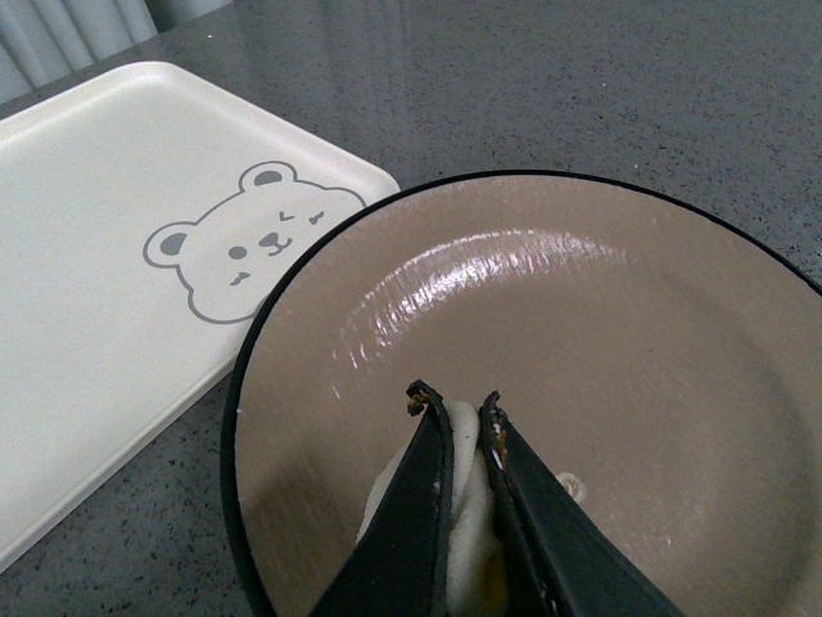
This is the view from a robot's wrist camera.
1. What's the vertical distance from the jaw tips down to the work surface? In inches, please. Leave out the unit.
3.7
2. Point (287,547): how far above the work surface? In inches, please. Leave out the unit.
1.6
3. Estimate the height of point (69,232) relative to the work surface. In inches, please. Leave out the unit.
0.0
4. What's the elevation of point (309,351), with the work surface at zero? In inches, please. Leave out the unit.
1.5
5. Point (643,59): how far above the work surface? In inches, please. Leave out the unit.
0.0
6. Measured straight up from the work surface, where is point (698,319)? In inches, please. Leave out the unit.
1.0
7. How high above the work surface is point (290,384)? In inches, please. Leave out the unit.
1.5
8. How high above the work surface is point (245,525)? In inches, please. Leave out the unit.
1.9
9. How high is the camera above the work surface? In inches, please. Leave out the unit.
7.3
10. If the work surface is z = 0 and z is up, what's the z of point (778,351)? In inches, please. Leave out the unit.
1.2
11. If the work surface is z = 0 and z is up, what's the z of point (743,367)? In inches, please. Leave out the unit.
0.9
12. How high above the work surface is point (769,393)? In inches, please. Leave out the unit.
1.0
